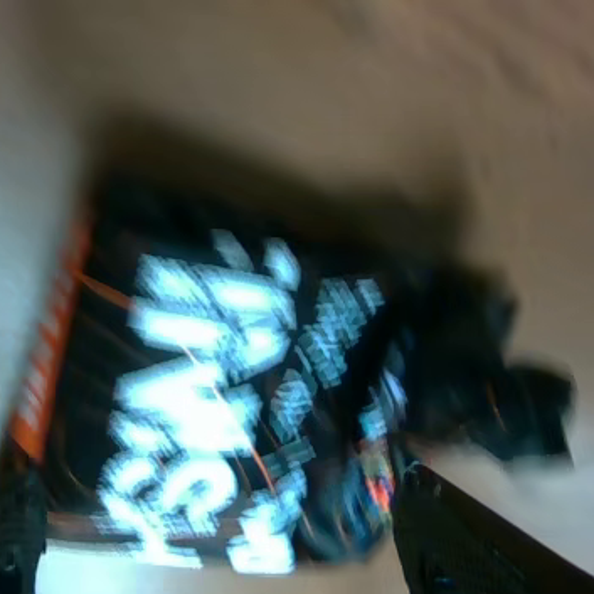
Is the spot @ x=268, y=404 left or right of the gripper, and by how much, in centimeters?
1.9 centimetres to the right to line up with the spot @ x=268, y=404.

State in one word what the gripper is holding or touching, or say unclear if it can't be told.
Unclear

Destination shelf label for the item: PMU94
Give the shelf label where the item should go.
The item should go to the shelf labelled PMU94.

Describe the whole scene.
A blurry close-up shows a dark, shiny package with large pale lettering lying on a light brownish surface. Dark shapes, probably gripper fingers, show at the lower corners, and a dark, lumpy shape sits at the right of the package.

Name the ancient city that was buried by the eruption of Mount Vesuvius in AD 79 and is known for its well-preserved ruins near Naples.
The city was Pompeii.

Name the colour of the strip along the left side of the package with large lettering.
The strip is orange.

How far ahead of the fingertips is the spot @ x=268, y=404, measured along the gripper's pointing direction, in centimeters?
The spot @ x=268, y=404 is 9.9 centimetres ahead.

